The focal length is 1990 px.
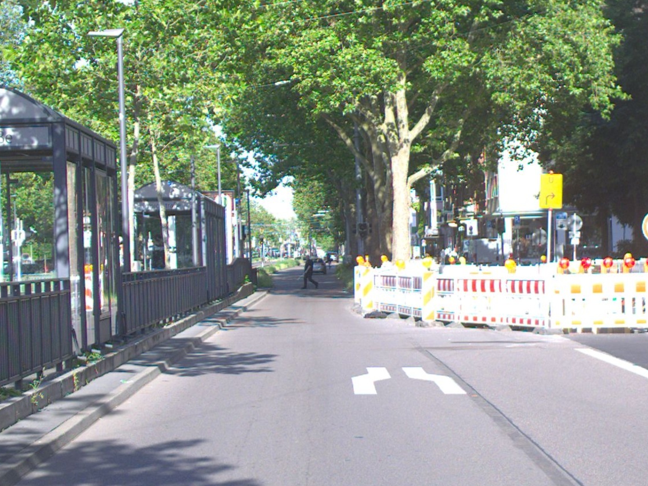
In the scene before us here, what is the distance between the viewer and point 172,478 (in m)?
13.4

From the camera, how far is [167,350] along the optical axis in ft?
91.8

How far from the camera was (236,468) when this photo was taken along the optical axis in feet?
45.5

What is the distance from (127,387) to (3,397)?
471 centimetres

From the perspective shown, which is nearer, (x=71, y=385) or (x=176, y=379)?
(x=71, y=385)

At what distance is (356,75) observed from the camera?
60078 millimetres

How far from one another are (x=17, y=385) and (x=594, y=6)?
57.6 metres

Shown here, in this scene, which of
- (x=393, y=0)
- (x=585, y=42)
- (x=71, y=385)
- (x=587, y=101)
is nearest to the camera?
(x=71, y=385)

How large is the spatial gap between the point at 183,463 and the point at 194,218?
34240 mm

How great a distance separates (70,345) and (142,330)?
7.35 metres

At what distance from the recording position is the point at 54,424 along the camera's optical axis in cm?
1619

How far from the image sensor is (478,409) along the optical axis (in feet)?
62.8

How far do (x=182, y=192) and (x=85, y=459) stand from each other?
95.9 feet

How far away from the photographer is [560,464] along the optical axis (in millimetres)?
14547

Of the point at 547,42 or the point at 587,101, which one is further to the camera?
the point at 587,101

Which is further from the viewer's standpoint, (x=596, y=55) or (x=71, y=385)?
(x=596, y=55)

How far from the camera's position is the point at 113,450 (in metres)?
15.1

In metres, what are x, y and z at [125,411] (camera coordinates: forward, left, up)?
(18.68, 1.87, -1.57)

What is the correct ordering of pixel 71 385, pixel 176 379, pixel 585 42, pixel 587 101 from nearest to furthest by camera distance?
pixel 71 385, pixel 176 379, pixel 585 42, pixel 587 101

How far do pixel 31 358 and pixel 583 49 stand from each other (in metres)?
45.5

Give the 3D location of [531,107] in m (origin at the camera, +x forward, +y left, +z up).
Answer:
(69.43, -7.22, 4.69)

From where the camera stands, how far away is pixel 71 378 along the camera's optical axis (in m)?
18.9

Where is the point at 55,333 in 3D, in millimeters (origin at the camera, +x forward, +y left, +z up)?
(19050, 2574, -857)
